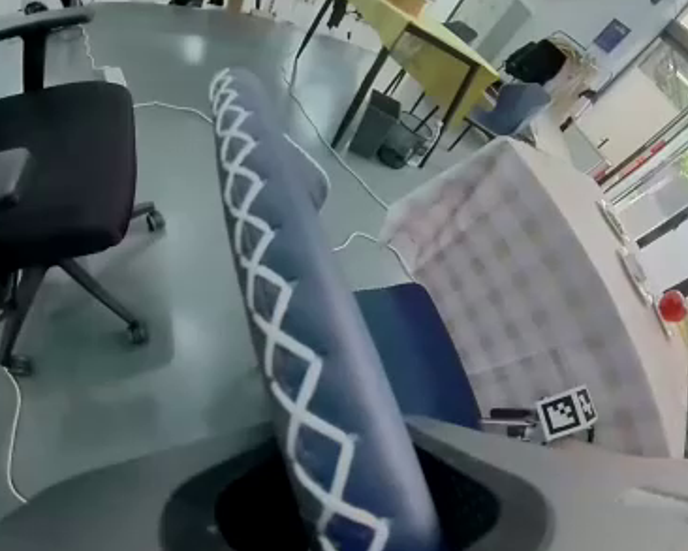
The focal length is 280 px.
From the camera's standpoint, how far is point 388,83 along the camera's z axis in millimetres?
2236

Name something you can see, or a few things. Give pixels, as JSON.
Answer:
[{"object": "backrest", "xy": [292, 301]}]

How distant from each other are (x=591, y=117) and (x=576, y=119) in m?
0.40

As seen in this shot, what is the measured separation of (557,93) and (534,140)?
1.54 meters

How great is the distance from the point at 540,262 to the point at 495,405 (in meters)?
0.35

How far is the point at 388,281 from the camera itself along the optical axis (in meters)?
1.17

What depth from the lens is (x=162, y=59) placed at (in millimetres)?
1339

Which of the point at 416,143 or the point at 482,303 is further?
the point at 416,143

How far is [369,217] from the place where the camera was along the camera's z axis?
4.313ft

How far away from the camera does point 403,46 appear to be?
1.68 metres

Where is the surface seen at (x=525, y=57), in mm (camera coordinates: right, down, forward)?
(2297, -2786, 2707)

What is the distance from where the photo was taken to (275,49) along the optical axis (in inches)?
74.43

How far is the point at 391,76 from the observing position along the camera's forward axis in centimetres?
233.1

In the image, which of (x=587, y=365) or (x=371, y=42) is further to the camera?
(x=371, y=42)

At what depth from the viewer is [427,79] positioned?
1583 mm

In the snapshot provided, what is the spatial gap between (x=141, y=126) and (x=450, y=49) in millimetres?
1470

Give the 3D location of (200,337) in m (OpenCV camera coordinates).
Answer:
(-0.424, 0.183, 0.778)

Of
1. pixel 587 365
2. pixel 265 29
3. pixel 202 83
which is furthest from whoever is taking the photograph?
pixel 265 29
